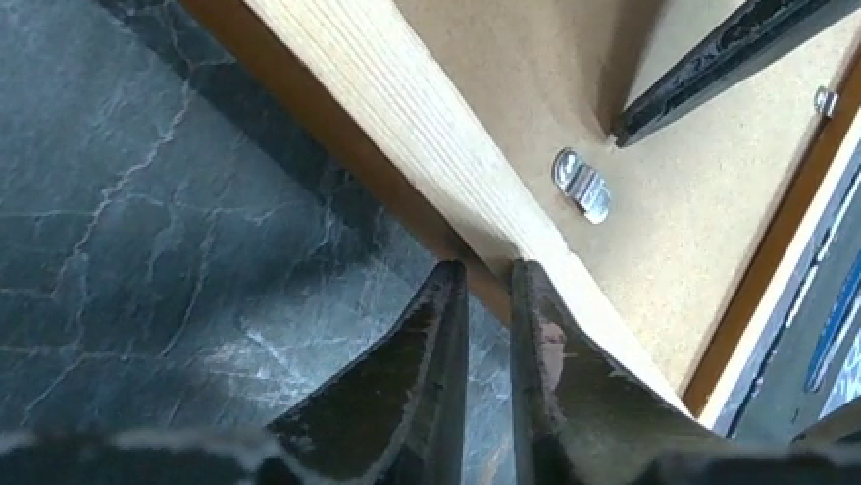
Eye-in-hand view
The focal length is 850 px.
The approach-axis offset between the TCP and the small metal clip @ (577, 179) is 25 mm.
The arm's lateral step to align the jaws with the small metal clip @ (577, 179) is 18 mm right.
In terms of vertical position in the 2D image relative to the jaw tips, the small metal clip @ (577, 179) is further up.
